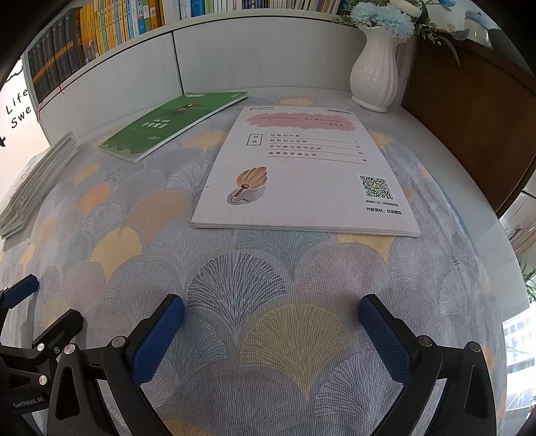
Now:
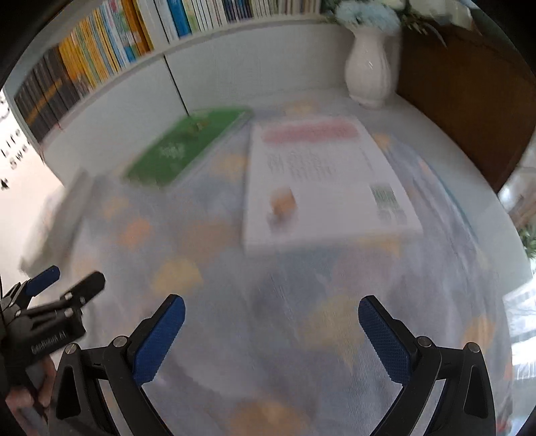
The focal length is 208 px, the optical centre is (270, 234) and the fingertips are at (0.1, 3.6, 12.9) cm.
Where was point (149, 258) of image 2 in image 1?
[99, 225]
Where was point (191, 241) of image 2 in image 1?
[142, 210]
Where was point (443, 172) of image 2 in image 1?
[443, 183]
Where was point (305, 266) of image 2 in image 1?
[264, 255]
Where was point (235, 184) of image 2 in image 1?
[206, 158]
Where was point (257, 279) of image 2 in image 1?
[200, 262]
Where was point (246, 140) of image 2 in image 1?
[231, 119]
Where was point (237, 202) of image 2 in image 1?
[201, 175]
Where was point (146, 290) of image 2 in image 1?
[86, 258]
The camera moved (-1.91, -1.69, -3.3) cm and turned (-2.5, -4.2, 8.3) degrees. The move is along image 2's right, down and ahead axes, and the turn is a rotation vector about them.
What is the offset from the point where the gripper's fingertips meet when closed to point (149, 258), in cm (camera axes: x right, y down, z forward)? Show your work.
In image 1: (99, 225)
Lens distortion: too large to triangulate
Depth ≈ 17.2 cm
Right of the camera ≈ -11.5 cm
Down from the camera ≈ 2.3 cm
From the fingertips = (right, down, depth) - fingertips = (-11.5, 2.3, 17.2) - (0.1, 3.6, 12.9) = (-11.6, -1.3, 4.3) cm
Between the fingers? no
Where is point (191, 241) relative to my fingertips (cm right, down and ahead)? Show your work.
In image 1: (142, 210)
Lens distortion: too large to triangulate
Depth ≈ 17.7 cm
Right of the camera ≈ -7.1 cm
Down from the camera ≈ 0.7 cm
From the fingertips = (right, down, depth) - fingertips = (-7.1, 0.7, 17.7) - (0.1, 3.6, 12.9) = (-7.2, -2.9, 4.8) cm
Between the fingers? no
